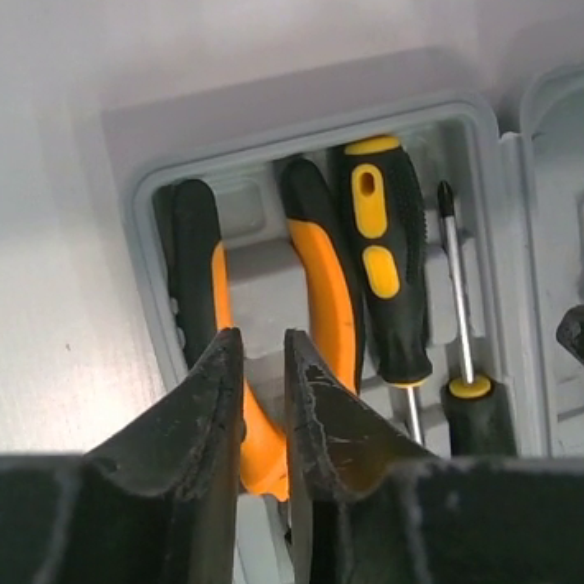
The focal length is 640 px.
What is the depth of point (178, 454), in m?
0.079
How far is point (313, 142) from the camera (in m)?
0.195
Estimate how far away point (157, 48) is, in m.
0.197
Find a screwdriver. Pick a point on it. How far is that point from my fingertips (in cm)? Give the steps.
Where the fingertips would meet: at (261, 346), depth ≈ 14.9 cm
Screwdriver: at (382, 199), depth ≈ 19.6 cm
Forward = object depth - fingertip depth = 19.6 - 14.9 = 4.7 cm
Right of the fingertips ≈ 3.6 cm
Down from the fingertips ≈ -3.9 cm
Straight-line distance = √(forward² + right² + down²) = √(4.7² + 3.6² + (-3.9)²) = 7.1 cm
